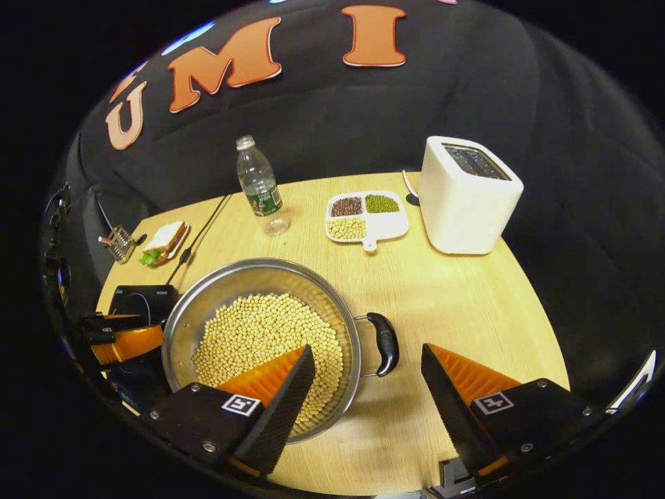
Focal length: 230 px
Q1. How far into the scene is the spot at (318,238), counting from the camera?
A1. About 42.5 centimetres

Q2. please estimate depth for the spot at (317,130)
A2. About 55.2 centimetres

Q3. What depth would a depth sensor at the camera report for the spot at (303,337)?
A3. About 26.9 centimetres

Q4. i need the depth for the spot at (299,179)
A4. About 66.0 centimetres

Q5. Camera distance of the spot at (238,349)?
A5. About 26.6 centimetres

